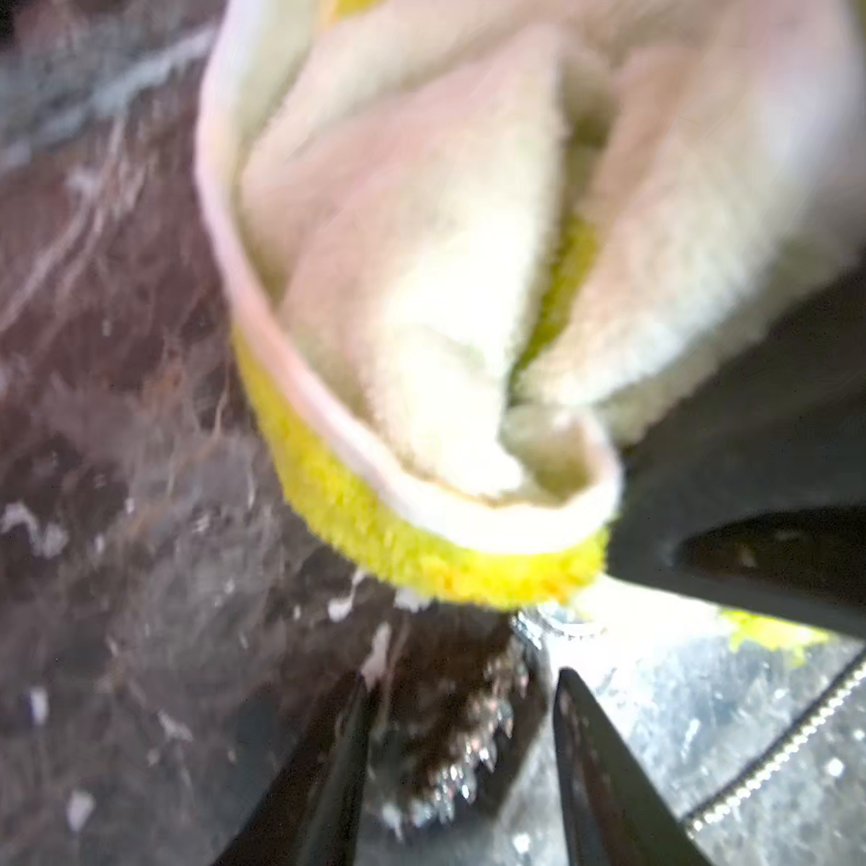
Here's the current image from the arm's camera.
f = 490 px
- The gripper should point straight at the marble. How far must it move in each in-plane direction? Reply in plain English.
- 7.8 cm left and 0.1 cm down in the gripper frame.
